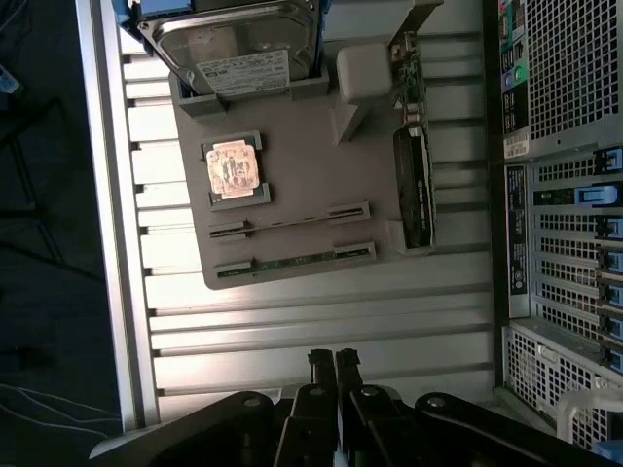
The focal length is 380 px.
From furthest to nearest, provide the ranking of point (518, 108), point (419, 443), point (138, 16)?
point (518, 108)
point (138, 16)
point (419, 443)

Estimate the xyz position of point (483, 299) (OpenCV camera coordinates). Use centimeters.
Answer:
(16.9, 6.0, 37.3)

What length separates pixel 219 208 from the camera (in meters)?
0.343

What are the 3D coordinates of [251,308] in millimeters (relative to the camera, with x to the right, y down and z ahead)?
(-57, 68, 370)

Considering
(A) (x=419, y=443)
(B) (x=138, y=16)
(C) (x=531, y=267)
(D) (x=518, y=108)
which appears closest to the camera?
(A) (x=419, y=443)

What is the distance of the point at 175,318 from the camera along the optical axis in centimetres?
37.0

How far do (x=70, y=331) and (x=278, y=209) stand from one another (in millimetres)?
1152

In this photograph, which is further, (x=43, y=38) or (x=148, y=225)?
(x=43, y=38)

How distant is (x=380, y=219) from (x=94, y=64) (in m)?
0.301

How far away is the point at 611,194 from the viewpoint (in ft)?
0.741

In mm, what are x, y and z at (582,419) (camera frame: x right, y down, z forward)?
(185, 124, 258)

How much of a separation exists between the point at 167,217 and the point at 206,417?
30.3 cm

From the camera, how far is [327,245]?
1.173ft

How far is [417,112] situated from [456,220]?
0.418ft

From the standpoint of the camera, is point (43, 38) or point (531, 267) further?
point (43, 38)

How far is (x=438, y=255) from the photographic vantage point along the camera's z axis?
369 mm

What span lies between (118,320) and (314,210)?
21.7cm

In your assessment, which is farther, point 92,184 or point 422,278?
point 92,184

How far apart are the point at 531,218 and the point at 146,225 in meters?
0.356

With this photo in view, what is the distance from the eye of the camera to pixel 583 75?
0.244m

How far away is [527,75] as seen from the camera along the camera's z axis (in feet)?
0.995

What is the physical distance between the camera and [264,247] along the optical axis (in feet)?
1.174

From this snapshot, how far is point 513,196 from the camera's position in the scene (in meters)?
0.349
